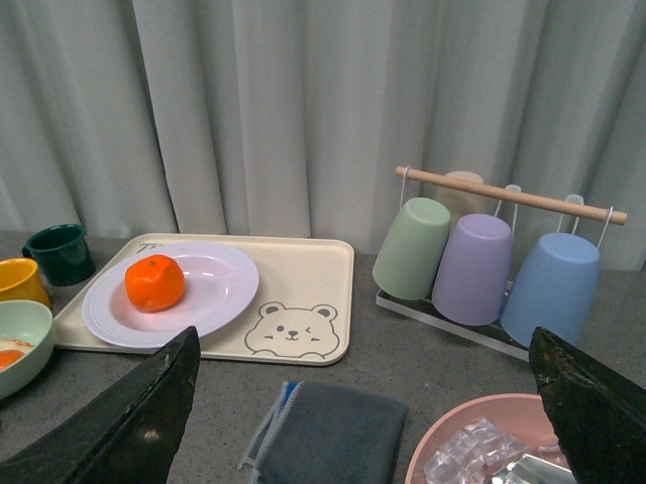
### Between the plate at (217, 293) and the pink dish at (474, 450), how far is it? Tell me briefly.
Estimated: 395mm.

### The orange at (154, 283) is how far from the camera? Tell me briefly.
It's about 511mm away.

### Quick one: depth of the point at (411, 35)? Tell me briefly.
507mm from the camera.

